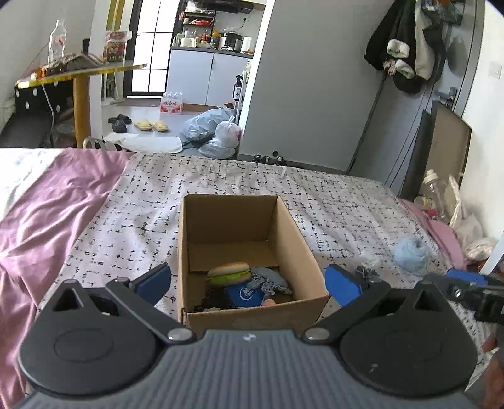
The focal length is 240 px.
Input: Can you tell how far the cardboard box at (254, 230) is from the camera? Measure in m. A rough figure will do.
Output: Its depth is about 0.42 m.
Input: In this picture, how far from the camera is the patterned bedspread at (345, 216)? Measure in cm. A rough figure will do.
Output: 58 cm from the camera.
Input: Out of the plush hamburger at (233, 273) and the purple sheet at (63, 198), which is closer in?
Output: The plush hamburger is closer to the camera.
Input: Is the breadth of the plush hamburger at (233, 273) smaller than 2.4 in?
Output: yes
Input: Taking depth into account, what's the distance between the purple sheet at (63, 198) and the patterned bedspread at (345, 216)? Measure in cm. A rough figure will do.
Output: It's about 71 cm.
